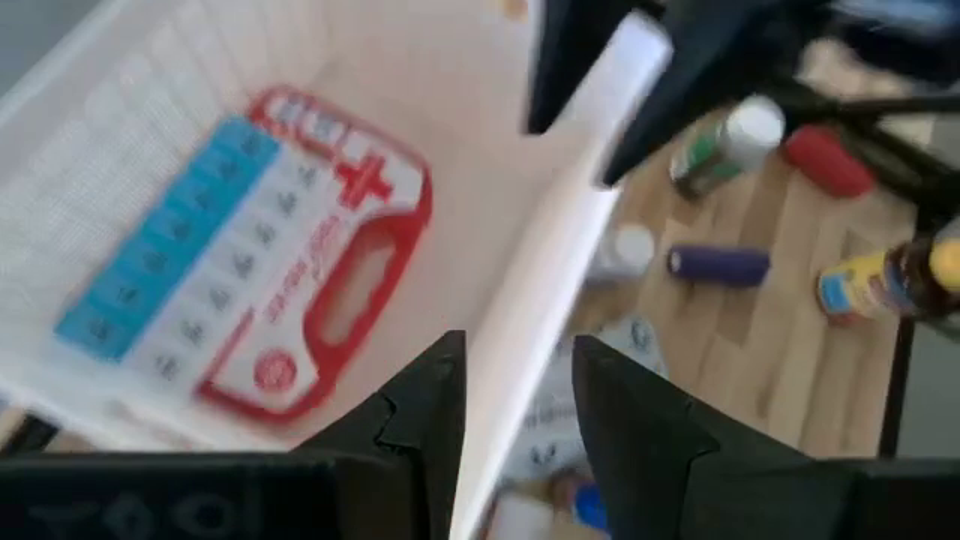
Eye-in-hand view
Given a maximum jaw aperture of 1 inch, is the bottle located at (731, 144) narrow enough to be grasped between the jaws? Yes or no?
No

Is the bottle located at (731, 144) to the left or right of the red first-aid case located at (297, 336) in the image?
Right

Which direction in the image, down or up, should the bottle located at (731, 144) be moved toward the red first-aid case located at (297, 336)?
Down

